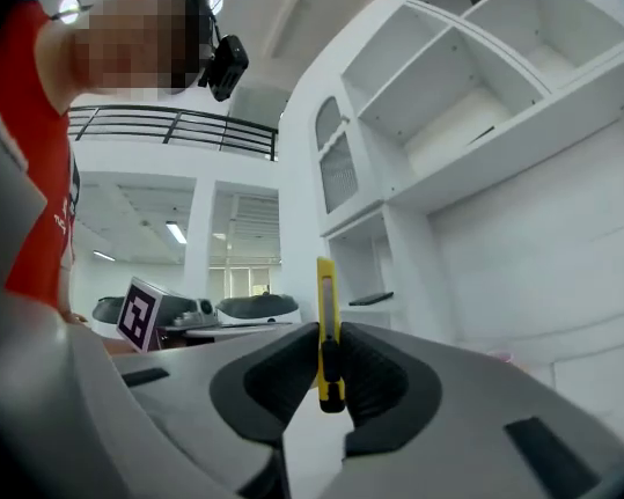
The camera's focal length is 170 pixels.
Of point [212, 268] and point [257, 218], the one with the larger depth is point [212, 268].
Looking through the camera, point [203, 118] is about six feet away.
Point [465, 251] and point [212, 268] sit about twenty-two feet from each other.
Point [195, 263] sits five feet from the camera.
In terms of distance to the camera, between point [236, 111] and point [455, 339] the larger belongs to point [236, 111].
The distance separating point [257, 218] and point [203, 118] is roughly six feet.
